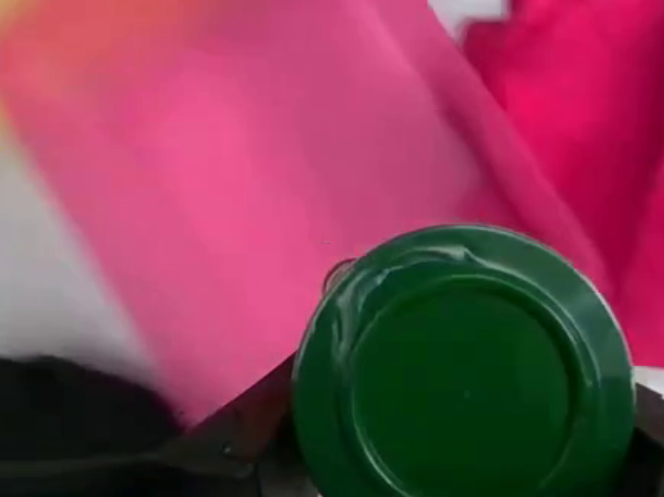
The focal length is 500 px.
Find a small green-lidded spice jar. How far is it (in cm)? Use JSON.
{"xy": [463, 380], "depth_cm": 6.7}
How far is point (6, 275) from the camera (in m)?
0.288
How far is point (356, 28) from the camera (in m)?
0.270
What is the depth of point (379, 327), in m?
0.067
